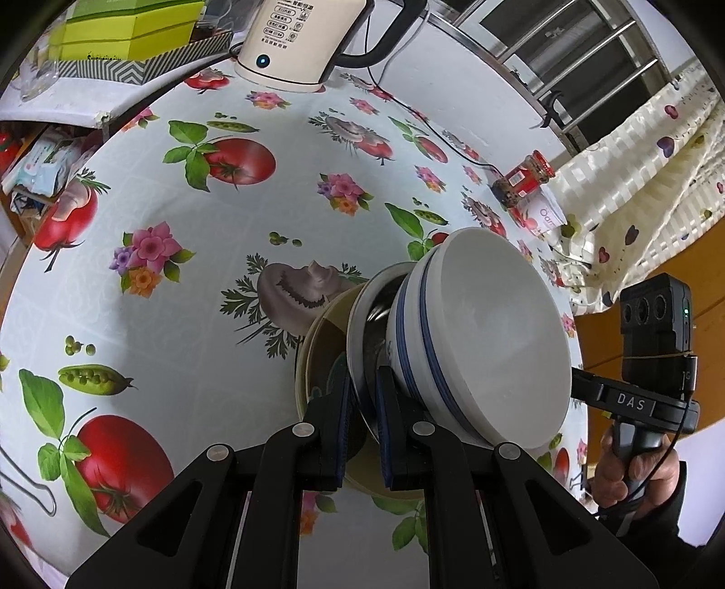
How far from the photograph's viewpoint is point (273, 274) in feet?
0.610

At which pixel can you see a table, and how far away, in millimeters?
(254,354), 160 millimeters

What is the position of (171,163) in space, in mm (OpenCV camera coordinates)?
(-158, -118, 172)

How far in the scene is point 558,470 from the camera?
27.4cm

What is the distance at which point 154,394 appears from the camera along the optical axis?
0.391ft

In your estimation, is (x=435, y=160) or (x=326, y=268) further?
(x=435, y=160)

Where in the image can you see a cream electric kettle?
(299, 41)

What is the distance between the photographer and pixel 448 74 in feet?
1.546

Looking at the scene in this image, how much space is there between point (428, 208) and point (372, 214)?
3.87 inches

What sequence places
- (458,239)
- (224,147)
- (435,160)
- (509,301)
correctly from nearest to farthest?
(458,239) < (509,301) < (224,147) < (435,160)

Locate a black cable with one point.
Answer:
(449, 145)

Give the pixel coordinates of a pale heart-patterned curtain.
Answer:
(644, 182)

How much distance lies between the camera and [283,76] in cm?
27.1

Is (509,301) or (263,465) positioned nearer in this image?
(263,465)

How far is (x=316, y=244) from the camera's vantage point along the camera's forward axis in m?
0.215

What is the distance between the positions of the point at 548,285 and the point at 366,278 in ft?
1.465

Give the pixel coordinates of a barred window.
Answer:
[584, 53]

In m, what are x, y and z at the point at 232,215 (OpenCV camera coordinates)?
(-0.096, -0.066, 0.186)

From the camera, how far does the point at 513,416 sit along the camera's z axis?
11.1cm

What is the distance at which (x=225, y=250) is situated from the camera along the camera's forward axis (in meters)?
0.174

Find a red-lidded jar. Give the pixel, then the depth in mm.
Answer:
(522,180), 436 mm

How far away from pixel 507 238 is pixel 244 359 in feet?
1.484

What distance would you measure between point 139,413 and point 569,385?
0.243m
